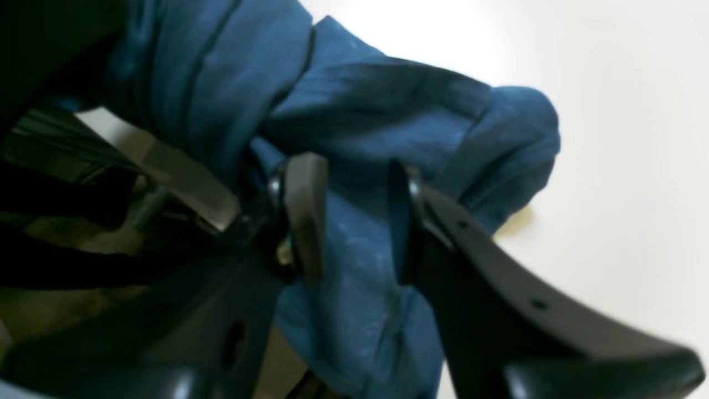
Q: Check if the point at (50,228) is closer to camera than the point at (594,323). Yes or no?
A: No.
Q: What's the distance between the point at (594,323) and the point at (453,288)? (in inches)
A: 1in.
Q: Judging by depth only, is the point at (463,306) nearer to the viewer than the point at (97,119)? Yes or no?
A: Yes.
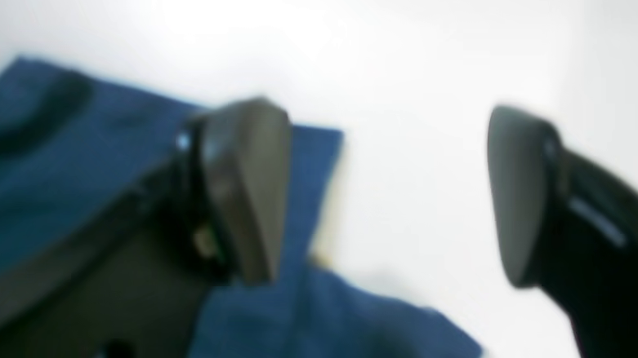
Q: Check if the point at (457,57) is closer to camera than the point at (609,317). Yes or no?
A: No.
Q: What's the distance between the point at (609,317) and the point at (350,121)? (in inches)
A: 7in.
Q: Judging by depth only, is the point at (595,222) nearer to the viewer than the point at (318,137)? Yes or no?
A: Yes.
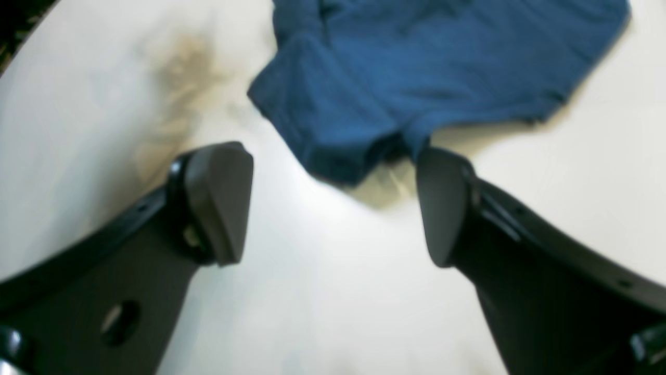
Q: What's the distance between the t-shirt near (417,67) and the point at (385,139)? (in inches)
A: 4in.
